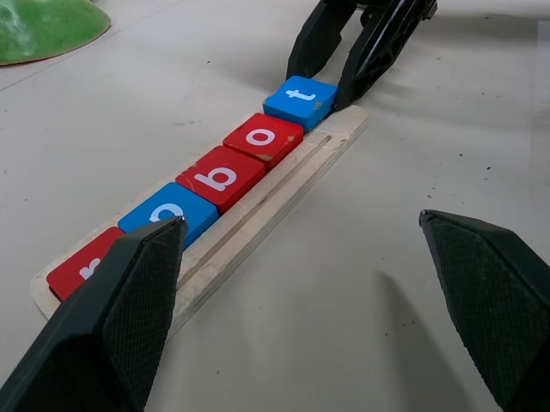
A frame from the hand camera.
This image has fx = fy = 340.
| estimated depth of the tray at x=284, y=185 | 15 cm |
| viewer distance to the spot at x=38, y=94 | 25 cm |
| the spot at x=324, y=329–the spot at x=339, y=257 distance | 3 cm |
| the spot at x=94, y=246-the spot at x=47, y=33 closer to camera | the spot at x=94, y=246 |
| closer: the spot at x=280, y=259 or the spot at x=324, y=329 | the spot at x=324, y=329 |
| viewer distance to the spot at x=339, y=257 | 13 cm |
| distance camera to the spot at x=321, y=229 | 14 cm |
| point-to-point distance the tray at x=284, y=185–the spot at x=94, y=246 | 8 cm |
